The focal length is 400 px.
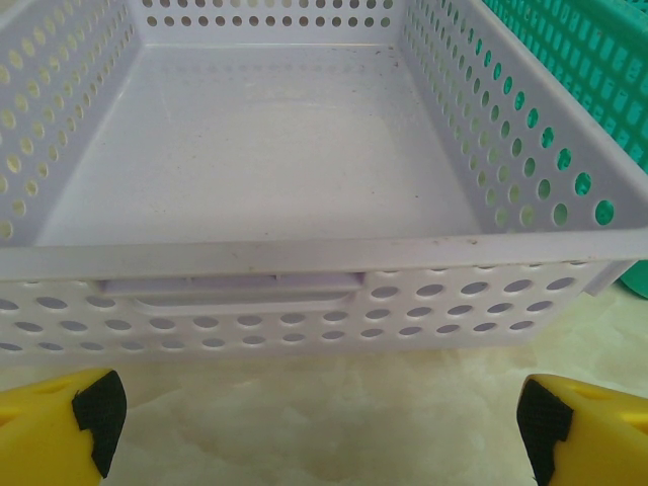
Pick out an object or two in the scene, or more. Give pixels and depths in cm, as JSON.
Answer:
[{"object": "lavender basket", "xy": [303, 253], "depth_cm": 10.0}]

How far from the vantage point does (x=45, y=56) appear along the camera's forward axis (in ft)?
0.741

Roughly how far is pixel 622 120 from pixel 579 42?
5.3 centimetres

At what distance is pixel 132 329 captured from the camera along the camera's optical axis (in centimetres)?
13.6

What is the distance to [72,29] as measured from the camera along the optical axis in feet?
0.836

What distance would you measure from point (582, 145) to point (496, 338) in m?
0.081

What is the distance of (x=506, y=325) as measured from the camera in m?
0.154

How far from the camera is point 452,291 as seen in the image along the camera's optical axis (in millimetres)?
125

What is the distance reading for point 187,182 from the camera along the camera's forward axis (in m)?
0.239

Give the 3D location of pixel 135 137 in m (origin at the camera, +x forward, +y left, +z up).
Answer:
(0.268, 0.123, 0.074)

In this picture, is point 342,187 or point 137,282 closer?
point 137,282

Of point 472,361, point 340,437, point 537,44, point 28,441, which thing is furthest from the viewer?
point 537,44

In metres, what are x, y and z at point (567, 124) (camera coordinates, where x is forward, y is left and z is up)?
(0.150, -0.095, 0.047)

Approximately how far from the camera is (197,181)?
0.239 m

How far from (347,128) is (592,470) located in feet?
0.801

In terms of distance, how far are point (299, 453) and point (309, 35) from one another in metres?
0.343

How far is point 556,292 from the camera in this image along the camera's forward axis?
131 millimetres

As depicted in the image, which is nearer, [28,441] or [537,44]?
[28,441]
